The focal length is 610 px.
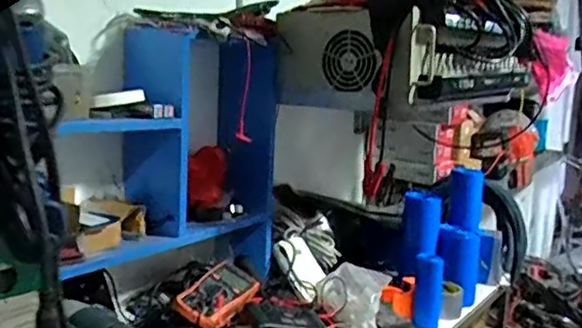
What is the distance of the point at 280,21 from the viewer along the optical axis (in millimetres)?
1270

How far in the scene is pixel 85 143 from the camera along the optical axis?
1128mm

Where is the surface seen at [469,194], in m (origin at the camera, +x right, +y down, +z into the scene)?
(0.440, 0.075, 1.497)

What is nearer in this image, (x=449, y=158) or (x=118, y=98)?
(x=118, y=98)

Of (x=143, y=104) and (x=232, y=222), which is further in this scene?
(x=232, y=222)

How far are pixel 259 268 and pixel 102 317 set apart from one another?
0.755m

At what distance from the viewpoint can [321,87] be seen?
4.241 feet

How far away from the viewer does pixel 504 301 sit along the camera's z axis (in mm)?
1688

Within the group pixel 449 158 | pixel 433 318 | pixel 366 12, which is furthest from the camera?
pixel 449 158

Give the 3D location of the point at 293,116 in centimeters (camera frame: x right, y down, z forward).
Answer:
(0.7, -13.5, 170.4)

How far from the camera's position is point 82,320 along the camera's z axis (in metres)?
0.600

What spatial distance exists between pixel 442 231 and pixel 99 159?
80.8cm

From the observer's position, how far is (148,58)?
111.2cm

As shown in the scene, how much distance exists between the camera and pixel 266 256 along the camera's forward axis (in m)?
1.326

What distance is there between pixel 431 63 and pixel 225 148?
17.18 inches

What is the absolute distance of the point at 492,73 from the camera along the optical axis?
1.354 meters

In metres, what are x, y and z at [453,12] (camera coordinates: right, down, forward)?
(0.299, -0.279, 1.118)

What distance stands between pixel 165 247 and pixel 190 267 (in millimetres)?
182

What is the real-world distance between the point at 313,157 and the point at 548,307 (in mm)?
918

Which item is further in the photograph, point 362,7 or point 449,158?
point 449,158

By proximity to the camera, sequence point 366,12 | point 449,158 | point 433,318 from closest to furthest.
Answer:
point 366,12
point 433,318
point 449,158

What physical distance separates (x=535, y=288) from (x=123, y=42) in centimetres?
157.6

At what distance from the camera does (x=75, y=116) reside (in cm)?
92.9
